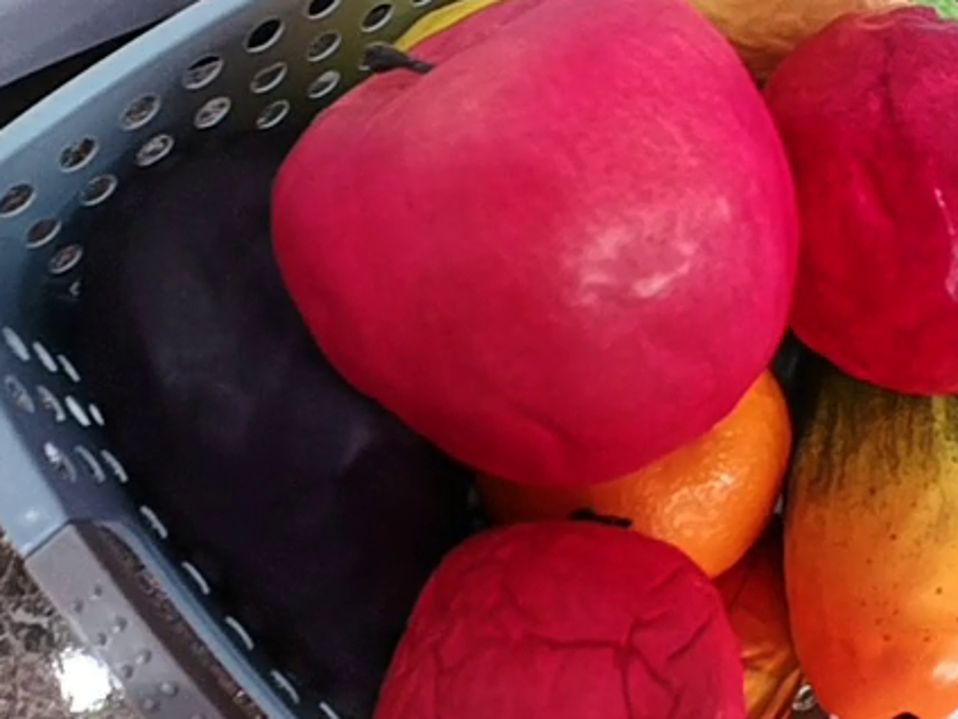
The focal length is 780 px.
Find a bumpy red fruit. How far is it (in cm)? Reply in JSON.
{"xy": [536, 231], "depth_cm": 8.1}
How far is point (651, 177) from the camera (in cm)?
8.3
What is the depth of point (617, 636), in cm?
10.6
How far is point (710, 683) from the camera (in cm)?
10.9
